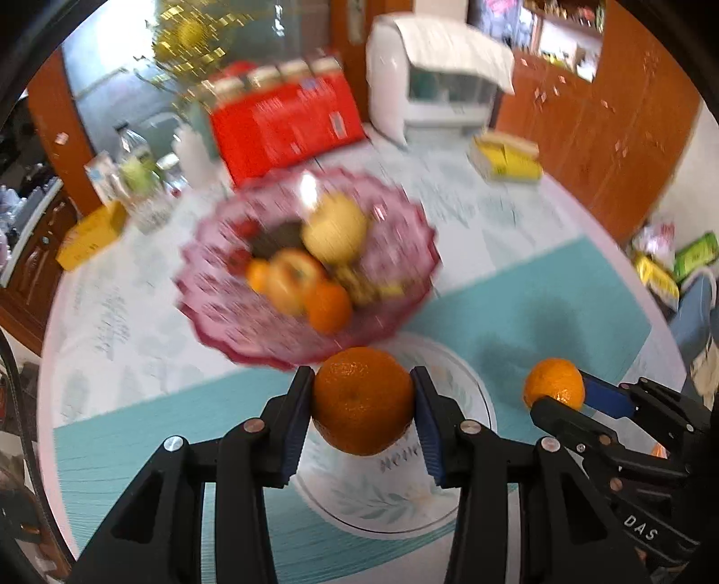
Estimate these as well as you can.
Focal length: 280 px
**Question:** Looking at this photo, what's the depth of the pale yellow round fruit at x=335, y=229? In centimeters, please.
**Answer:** About 25.1 cm from the camera.

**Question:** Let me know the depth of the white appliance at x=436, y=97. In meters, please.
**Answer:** About 0.410 m.

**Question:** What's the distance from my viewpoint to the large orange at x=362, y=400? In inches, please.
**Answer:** Depth: 3.9 in.

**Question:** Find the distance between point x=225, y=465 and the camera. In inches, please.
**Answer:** 2.3 in or so.

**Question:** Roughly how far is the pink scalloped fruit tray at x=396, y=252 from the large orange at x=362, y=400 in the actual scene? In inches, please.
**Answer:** They're about 8.9 in apart.

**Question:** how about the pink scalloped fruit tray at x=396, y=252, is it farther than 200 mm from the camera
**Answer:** yes

